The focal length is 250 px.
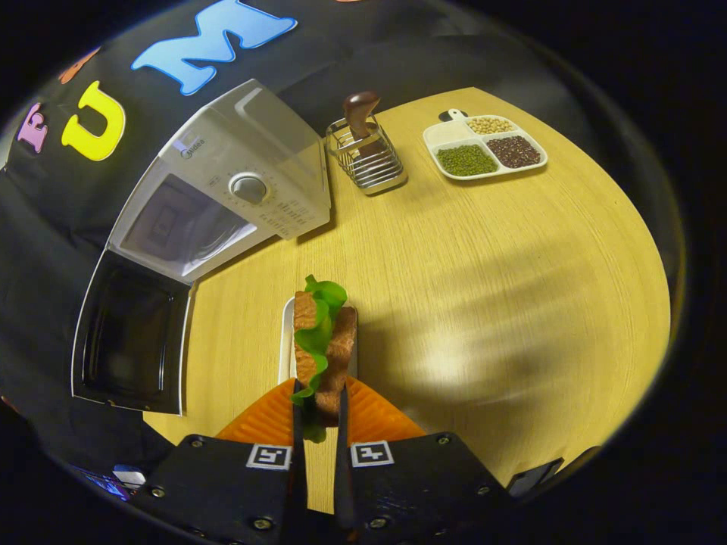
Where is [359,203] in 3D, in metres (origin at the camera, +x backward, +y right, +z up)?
(-0.337, -0.003, 0.113)

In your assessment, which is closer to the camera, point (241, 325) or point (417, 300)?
point (417, 300)

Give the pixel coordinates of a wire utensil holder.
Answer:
(366,151)

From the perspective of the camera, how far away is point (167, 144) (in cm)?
15.4

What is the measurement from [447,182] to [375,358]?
0.830 feet

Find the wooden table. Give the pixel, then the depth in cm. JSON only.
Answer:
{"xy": [475, 257], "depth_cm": 22.7}

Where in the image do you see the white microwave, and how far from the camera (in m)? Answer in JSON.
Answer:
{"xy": [244, 182], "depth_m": 0.228}

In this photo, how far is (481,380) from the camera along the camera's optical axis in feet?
0.574

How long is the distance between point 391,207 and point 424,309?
157mm

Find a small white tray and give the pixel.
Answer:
(285,333)

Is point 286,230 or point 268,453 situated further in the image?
point 286,230

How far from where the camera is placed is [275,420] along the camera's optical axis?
0.268ft

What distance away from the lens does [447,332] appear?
21.0 cm

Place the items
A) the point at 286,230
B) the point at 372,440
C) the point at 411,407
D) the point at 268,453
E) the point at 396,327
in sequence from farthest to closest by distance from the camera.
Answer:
the point at 286,230 → the point at 396,327 → the point at 411,407 → the point at 372,440 → the point at 268,453

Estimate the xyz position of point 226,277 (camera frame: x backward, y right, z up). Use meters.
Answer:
(-0.439, -0.277, -0.011)

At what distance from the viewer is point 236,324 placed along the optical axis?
0.359m

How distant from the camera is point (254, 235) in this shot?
1.218ft

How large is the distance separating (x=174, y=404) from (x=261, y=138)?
608mm

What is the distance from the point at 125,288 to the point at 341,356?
1.729 ft

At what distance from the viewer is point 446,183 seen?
280 millimetres

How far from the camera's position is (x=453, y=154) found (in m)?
0.281
